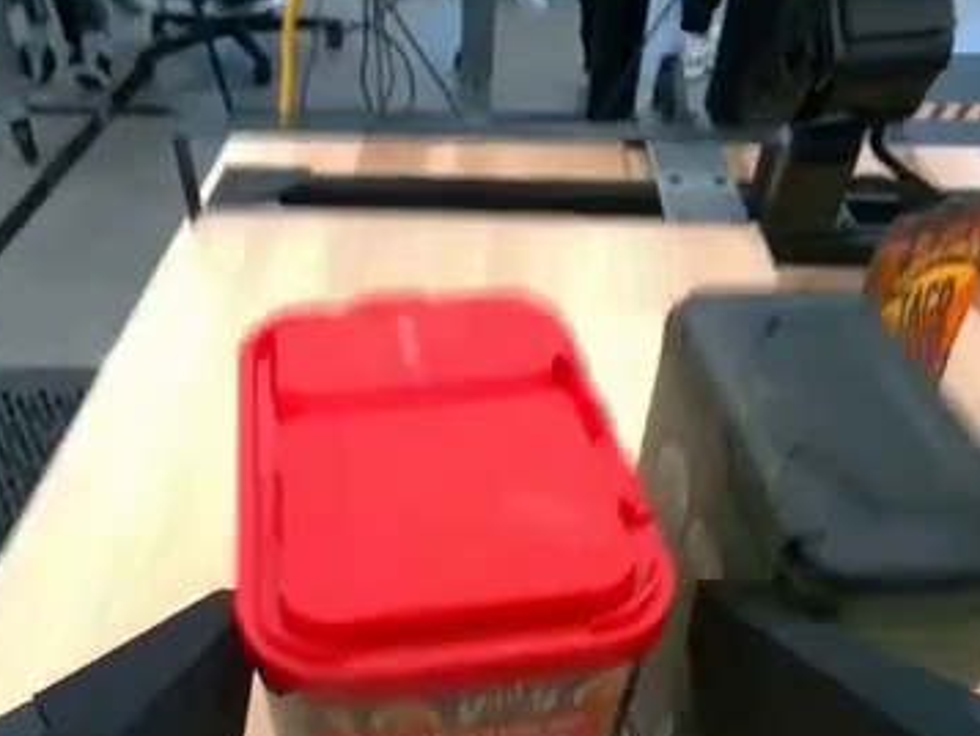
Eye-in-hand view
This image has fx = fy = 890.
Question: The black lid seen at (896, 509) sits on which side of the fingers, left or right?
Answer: right

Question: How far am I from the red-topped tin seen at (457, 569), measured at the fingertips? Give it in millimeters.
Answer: 16 millimeters

